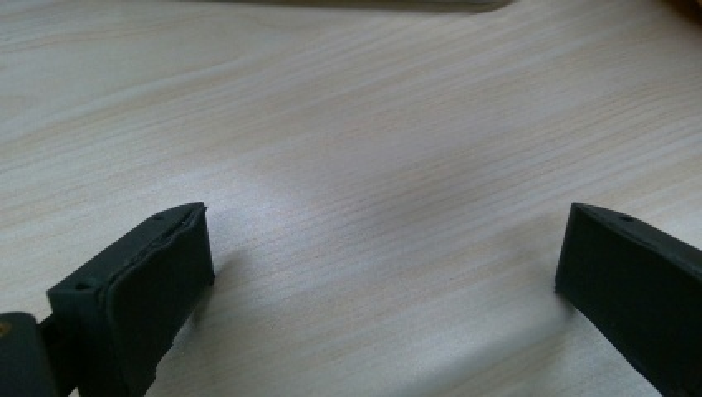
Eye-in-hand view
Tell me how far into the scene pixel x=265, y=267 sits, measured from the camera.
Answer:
10.2 cm
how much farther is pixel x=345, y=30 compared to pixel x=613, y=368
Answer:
5.3 cm
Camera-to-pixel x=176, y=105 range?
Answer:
12.7 cm
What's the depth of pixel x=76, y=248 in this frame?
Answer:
10.4 cm
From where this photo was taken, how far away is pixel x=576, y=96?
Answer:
12.7 cm
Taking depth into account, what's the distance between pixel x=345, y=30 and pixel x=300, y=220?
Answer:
8.2 cm
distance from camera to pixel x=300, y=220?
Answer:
10.8 cm
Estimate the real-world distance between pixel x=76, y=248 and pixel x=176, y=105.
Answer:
5.6 cm
